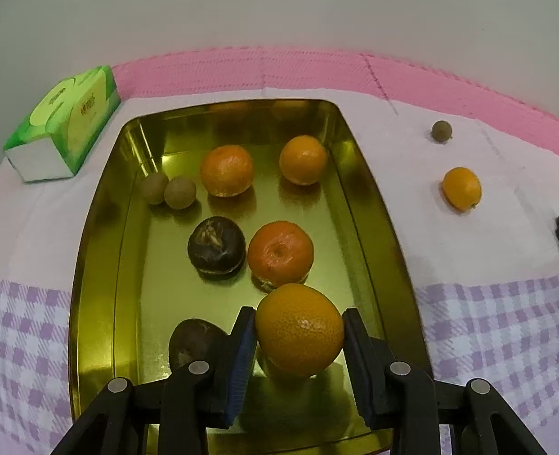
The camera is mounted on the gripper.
What's the camera-distance offset of the surface at x=150, y=245 beyond the surface at x=93, y=366? -> Relative to the surface at x=93, y=366, the surface at x=150, y=245 is further back by 73 mm.
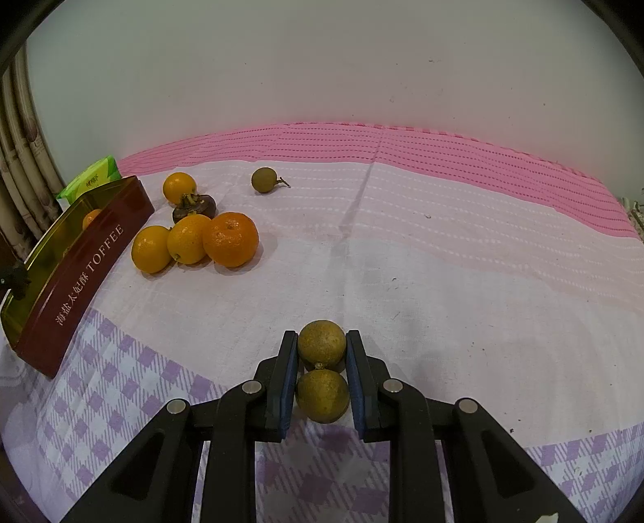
What's the camera-distance offset of the surface at x=227, y=281 beyond the surface at x=190, y=367? -> Relative to the surface at x=190, y=367, the surface at x=227, y=281 is further back by 43 mm.
